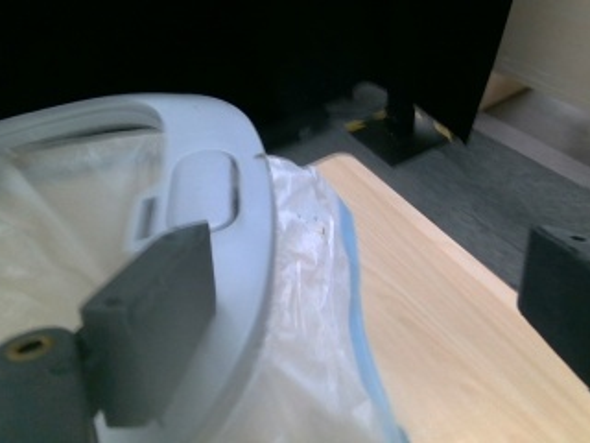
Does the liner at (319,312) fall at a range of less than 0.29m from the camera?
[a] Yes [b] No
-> [a] Yes
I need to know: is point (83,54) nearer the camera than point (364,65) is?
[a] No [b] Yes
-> [b] Yes
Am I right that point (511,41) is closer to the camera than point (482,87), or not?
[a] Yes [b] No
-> [b] No
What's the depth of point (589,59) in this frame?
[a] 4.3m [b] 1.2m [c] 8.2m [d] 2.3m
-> [b] 1.2m
